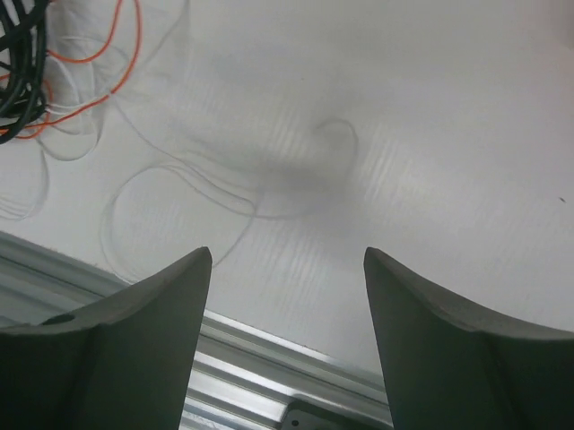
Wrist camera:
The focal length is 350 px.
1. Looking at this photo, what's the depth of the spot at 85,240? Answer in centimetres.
It's about 28.6 cm away.
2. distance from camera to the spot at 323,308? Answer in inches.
11.0 in or so.
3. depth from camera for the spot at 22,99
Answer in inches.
9.8 in.
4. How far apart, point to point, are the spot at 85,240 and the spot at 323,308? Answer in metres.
approx 0.203 m
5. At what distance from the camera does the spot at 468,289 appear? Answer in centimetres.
It's about 26.5 cm away.
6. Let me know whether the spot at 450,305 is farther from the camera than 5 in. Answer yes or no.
No.
